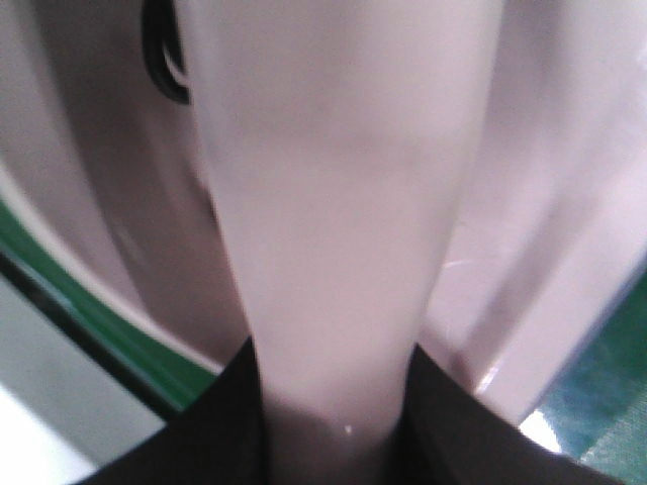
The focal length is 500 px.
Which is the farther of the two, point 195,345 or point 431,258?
point 195,345

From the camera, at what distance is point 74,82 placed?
0.434 feet

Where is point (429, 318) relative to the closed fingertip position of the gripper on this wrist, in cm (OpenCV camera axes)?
(3.5, 0.1, 4.6)

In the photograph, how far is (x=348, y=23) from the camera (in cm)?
6.7

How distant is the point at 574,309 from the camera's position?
15.1 centimetres

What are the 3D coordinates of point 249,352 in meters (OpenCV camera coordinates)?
(-0.014, 0.024, 0.097)

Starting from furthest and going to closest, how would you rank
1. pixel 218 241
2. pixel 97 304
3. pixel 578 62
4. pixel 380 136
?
pixel 97 304 → pixel 218 241 → pixel 578 62 → pixel 380 136

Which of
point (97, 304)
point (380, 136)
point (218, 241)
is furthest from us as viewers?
point (97, 304)

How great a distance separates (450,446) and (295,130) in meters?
0.05

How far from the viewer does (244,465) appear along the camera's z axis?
0.206 ft

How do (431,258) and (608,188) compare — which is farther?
(608,188)

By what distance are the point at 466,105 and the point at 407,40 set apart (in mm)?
16

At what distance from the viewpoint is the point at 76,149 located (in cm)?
13.0

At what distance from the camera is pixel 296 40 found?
67 millimetres

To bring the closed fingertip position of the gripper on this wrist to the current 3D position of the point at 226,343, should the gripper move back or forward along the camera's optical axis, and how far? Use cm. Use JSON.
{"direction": "forward", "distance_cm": 2.6}

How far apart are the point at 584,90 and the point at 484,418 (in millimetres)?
102

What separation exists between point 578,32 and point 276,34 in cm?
10.3

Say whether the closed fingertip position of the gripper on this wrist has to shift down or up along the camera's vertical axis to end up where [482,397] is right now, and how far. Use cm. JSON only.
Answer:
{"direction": "down", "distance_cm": 2.7}

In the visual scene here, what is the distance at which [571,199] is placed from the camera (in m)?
0.14

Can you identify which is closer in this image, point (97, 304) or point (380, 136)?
point (380, 136)

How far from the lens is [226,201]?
0.258 feet

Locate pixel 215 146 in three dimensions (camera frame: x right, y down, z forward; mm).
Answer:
(-16, -12, 76)

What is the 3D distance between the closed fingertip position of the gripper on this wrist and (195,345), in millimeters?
42

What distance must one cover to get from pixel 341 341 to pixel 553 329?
0.330 ft

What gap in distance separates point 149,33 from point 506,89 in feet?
0.33

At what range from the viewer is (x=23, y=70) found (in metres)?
0.12

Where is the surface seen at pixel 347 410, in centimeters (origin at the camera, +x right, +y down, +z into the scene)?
(0.4, 3.1, 8.4)
